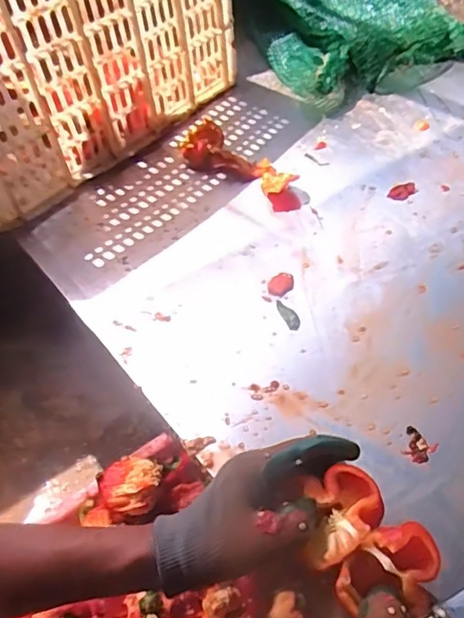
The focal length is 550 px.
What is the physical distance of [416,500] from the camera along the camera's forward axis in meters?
0.47

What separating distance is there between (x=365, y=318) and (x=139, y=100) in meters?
0.47

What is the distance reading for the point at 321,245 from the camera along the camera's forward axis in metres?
0.71

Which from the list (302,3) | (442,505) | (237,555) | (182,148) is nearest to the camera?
(237,555)

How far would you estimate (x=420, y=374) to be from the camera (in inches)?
22.05

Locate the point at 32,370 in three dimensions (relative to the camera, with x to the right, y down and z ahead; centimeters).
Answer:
(-37.5, 12.5, 110.3)

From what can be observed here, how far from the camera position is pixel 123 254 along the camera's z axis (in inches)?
28.70

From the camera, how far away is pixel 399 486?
481 millimetres

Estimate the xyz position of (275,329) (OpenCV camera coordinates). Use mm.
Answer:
(51, 25, 623)

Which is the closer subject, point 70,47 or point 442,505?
point 442,505

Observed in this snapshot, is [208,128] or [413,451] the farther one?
[208,128]

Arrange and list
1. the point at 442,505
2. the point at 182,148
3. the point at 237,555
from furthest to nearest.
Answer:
the point at 182,148 > the point at 442,505 > the point at 237,555

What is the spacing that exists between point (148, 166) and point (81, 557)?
0.59 metres

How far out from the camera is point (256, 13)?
105.5cm

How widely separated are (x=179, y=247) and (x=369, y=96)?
452 mm

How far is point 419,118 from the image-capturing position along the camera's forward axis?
2.877 feet

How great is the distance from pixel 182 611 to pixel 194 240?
17.58 inches

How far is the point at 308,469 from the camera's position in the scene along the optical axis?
0.42m

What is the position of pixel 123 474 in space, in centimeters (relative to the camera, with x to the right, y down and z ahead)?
(-12.1, 18.9, 62.5)

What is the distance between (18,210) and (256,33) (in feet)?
1.90

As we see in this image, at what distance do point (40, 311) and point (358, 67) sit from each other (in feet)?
2.46

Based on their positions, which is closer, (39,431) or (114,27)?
(114,27)

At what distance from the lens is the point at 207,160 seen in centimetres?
83.5
